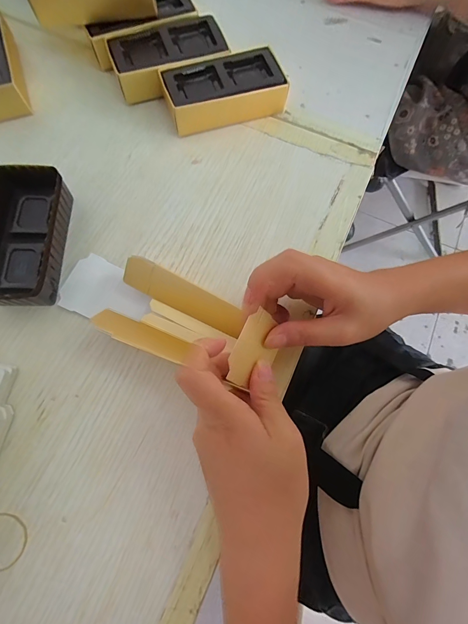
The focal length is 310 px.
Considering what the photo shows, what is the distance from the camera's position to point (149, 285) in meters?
0.252

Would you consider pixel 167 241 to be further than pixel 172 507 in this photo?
Yes

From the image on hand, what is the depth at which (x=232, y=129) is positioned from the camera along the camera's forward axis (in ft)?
1.056

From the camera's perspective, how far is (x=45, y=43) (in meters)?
0.357

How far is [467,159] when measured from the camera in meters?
0.593

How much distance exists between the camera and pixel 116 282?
0.267 m

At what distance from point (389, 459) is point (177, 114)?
37.9 cm

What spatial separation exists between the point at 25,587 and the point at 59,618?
0.097ft

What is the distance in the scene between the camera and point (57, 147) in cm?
30.9

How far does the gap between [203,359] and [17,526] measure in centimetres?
18.0

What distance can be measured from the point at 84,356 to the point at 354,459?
0.275 meters

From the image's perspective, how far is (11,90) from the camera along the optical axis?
0.298 m

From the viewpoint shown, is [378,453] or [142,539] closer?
[142,539]

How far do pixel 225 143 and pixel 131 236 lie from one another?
13.6cm

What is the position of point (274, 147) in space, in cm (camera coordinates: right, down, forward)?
(4.1, -16.7, 31.8)

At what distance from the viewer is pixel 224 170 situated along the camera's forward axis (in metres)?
0.306

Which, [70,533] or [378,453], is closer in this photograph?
[70,533]

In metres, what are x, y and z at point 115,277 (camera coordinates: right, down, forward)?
(-0.101, -0.029, 0.268)

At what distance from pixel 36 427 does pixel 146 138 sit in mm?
279

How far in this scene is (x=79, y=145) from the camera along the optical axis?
31.0 centimetres

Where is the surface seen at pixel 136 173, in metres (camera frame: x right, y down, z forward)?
(-0.094, -0.134, 0.304)
